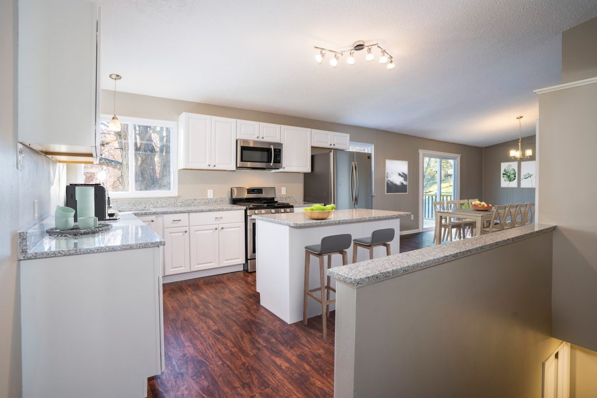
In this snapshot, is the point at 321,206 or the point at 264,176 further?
the point at 264,176

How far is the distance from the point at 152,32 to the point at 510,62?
3.93 meters

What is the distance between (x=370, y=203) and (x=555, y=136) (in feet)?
10.5

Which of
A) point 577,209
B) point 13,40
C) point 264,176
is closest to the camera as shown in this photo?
point 13,40

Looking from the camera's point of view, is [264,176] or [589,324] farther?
[264,176]

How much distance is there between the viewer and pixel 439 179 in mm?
8078

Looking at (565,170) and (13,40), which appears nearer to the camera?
(13,40)

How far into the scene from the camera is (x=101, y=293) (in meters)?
1.54

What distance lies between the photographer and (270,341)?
2.25 metres

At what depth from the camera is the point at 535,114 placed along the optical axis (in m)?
6.16

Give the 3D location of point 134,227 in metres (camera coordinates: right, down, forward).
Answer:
(-1.20, 0.21, 2.20)

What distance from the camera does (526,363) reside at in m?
2.22

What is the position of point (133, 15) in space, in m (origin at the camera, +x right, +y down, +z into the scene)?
(-1.28, -1.43, 2.32)

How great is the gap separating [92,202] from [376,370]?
7.20ft

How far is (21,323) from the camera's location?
1.39 metres

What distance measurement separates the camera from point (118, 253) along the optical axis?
1.58 meters

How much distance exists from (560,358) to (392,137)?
4960mm

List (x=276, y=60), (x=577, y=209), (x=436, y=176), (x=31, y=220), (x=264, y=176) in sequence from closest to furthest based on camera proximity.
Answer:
(x=31, y=220)
(x=577, y=209)
(x=276, y=60)
(x=264, y=176)
(x=436, y=176)

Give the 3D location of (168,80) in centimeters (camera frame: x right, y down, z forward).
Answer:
(-153, -140, 351)

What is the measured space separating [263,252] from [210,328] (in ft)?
2.61

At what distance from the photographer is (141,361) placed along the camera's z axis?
1.64 m

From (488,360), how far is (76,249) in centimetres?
236

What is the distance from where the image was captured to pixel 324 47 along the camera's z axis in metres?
2.95
